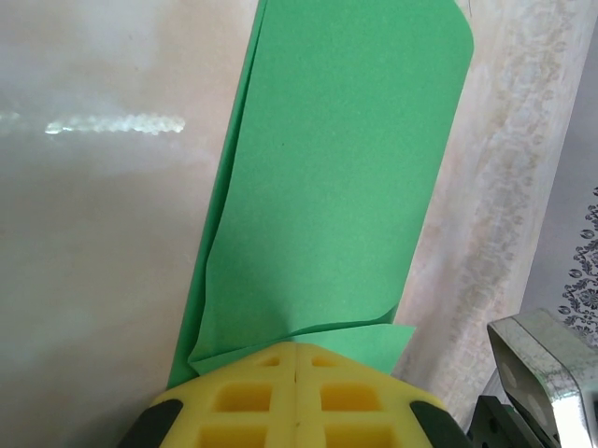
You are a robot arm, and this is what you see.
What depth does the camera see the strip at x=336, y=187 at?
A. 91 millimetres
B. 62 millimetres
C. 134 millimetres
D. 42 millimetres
A

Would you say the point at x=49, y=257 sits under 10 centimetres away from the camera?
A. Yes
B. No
A

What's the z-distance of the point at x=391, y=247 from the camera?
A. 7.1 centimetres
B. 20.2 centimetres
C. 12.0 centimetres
C

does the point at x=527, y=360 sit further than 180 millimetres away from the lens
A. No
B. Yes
A

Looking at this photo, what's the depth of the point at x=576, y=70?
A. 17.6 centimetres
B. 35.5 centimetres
B

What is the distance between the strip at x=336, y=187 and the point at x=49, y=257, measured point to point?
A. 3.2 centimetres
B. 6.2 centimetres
B

